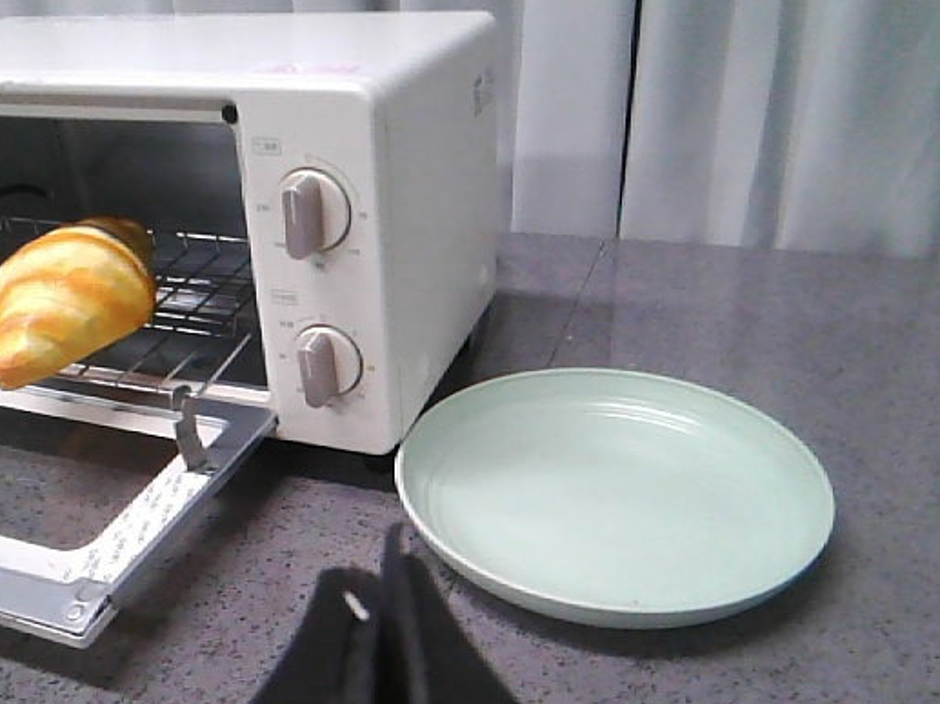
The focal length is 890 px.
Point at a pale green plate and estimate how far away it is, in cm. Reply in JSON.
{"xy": [610, 499], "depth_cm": 44.1}
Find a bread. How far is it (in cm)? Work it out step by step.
Pixel: (71, 291)
Endpoints: (38, 239), (93, 350)
Size in the image = √((93 − 38)² + (350 − 239)²) = 124 px
Physical size ≈ 6.5 cm
Distance = focal length × physical size ÷ size in the image = 890 × 6.5 ÷ 124 = 46.7 cm
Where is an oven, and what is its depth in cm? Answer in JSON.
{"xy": [302, 159], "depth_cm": 38.2}
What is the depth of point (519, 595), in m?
0.36
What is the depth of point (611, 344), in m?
0.60
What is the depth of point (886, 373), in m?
0.54
